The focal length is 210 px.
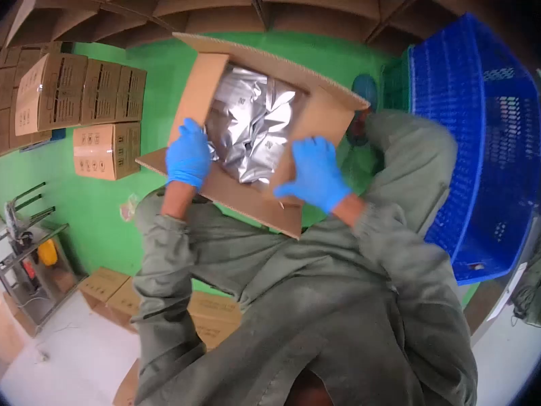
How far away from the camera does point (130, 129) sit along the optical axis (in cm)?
71.0

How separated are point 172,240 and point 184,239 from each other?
20 millimetres

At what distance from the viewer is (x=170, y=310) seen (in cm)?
26.8

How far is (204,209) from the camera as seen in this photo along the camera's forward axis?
41.7cm

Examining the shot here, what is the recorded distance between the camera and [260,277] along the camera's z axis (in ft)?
1.315

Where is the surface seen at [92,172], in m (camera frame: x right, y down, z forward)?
(-0.798, -0.144, 0.675)

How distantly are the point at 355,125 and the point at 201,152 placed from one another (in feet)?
1.933

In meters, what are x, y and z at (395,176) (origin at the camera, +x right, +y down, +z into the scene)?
(0.236, -0.051, 0.337)

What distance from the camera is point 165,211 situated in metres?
0.310

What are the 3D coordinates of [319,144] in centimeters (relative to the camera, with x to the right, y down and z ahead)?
(8.7, -10.3, 35.1)

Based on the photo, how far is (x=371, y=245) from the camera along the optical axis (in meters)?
0.286

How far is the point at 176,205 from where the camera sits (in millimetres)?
314

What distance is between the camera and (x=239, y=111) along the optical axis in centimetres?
42.6

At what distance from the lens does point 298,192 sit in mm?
362

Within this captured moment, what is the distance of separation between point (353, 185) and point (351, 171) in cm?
5.1
